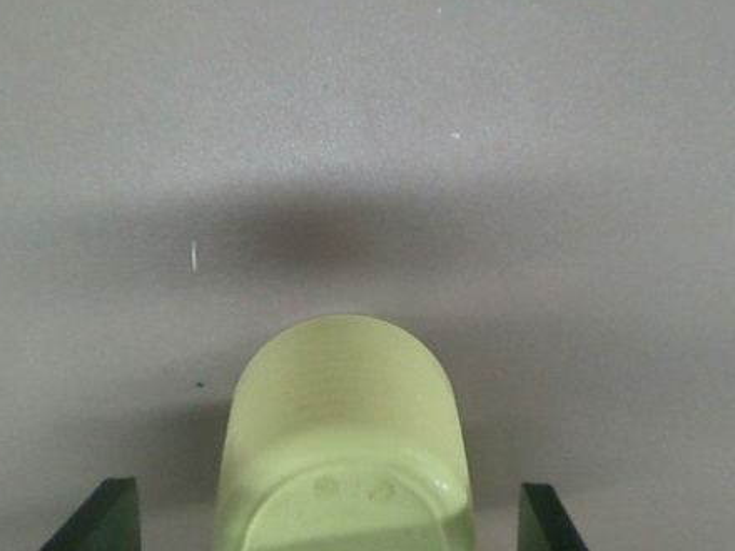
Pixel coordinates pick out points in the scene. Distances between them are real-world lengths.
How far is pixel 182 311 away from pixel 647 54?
172 millimetres

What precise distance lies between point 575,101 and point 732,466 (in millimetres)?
140

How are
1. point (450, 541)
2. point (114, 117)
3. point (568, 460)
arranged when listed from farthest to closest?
point (568, 460) → point (114, 117) → point (450, 541)

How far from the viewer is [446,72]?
204 millimetres

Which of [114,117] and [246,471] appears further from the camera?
[114,117]

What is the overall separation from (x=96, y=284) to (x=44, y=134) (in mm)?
49

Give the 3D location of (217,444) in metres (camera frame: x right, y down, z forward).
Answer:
(-0.050, 0.056, 0.216)

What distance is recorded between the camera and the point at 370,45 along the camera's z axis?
0.202 metres

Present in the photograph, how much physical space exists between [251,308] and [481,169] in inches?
3.44

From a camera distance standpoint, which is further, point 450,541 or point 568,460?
point 568,460

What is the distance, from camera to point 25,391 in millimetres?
211

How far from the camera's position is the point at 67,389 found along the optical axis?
0.211 meters

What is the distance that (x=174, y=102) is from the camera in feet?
0.662

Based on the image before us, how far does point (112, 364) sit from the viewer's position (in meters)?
0.211

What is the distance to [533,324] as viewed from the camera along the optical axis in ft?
0.709

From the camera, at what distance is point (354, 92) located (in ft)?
0.669

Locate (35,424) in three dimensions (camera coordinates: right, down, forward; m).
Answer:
(-0.108, 0.049, 0.212)

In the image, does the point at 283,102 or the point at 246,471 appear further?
the point at 283,102

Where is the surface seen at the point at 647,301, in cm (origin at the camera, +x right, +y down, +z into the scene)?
(9.5, 0.9, 21.7)

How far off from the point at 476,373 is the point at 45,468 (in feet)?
0.479

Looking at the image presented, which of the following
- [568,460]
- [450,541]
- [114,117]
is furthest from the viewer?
[568,460]

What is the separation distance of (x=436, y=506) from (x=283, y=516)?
3.1 centimetres

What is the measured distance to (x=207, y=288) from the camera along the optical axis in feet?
0.687
